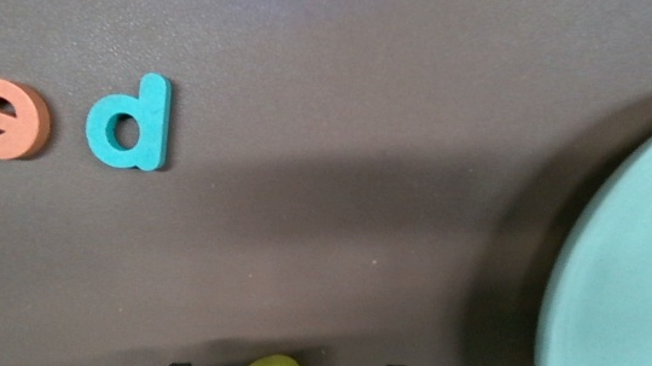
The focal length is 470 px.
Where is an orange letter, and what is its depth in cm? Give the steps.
Location: (1, 120)
Opposite edges: (0, 159), (4, 80)
Apparent span = √((4 − 0)² + (159 − 80)²) = 79 px
Actual span ≈ 2.5 cm
Distance = focal length × actual span / apparent span = 470 × 2.5 / 79 = 14.9 cm
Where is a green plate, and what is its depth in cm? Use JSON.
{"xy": [634, 325], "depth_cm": 18.5}
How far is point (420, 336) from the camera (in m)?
0.184
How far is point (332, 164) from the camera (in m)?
0.168
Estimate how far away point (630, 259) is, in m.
0.178
